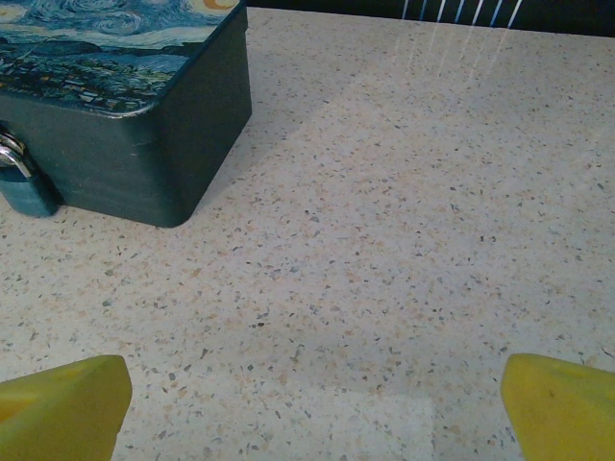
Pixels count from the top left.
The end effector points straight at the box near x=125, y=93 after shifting 7.8 cm left and 5.6 cm up.
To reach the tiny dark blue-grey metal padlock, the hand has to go left.
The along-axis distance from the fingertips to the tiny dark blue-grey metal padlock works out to 11.4 cm.
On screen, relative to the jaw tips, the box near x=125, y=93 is higher.
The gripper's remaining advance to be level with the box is 9.7 cm.
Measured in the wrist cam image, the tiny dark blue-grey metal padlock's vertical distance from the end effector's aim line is 0.8 cm up.
